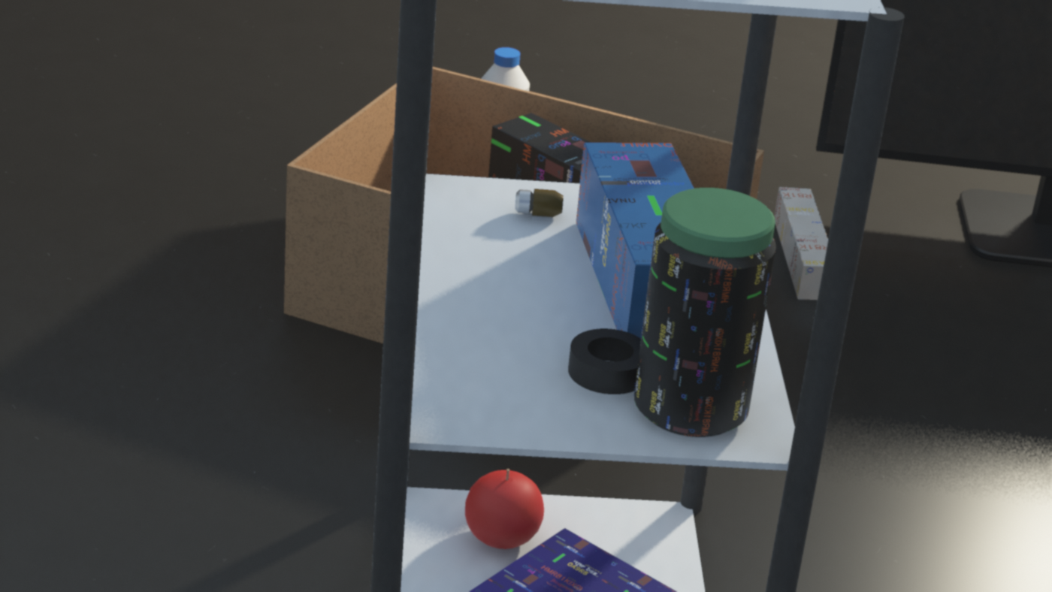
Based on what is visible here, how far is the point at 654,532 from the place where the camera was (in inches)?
67.84

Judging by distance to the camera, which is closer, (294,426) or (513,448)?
(513,448)

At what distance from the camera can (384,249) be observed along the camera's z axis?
191.9cm

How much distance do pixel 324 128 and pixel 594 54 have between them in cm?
45.5

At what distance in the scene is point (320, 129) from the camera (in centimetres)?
239.3

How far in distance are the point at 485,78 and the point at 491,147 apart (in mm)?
287

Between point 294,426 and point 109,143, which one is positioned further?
point 109,143

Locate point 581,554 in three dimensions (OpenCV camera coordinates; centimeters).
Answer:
(4.7, 21.8, 164.4)

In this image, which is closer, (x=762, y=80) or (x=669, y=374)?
(x=669, y=374)

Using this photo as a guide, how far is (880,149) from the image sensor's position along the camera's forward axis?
7.429ft

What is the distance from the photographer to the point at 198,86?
2473 mm

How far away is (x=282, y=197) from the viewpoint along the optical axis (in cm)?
223.0

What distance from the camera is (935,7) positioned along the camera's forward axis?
7.129 feet

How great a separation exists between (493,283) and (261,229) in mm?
764

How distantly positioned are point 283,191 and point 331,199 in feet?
1.11

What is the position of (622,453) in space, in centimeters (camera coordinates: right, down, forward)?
(6.3, 10.2, 126.7)

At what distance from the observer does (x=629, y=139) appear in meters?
2.10
